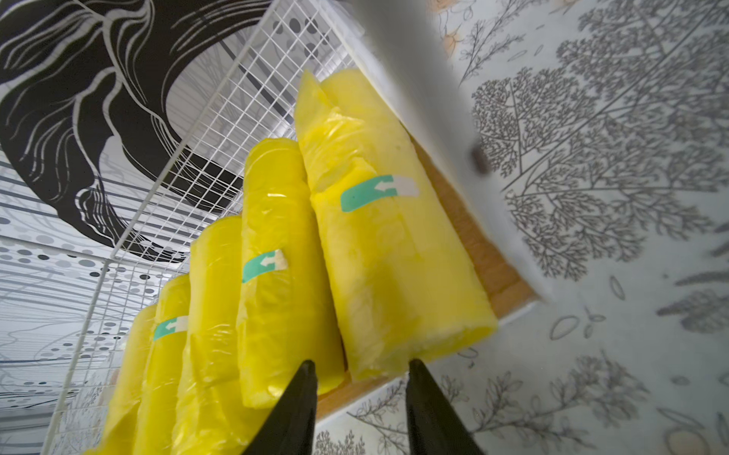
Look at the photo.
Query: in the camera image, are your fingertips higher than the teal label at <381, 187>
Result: No.
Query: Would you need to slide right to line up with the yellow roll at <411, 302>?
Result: Yes.
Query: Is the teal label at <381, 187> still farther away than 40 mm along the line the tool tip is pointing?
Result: No.
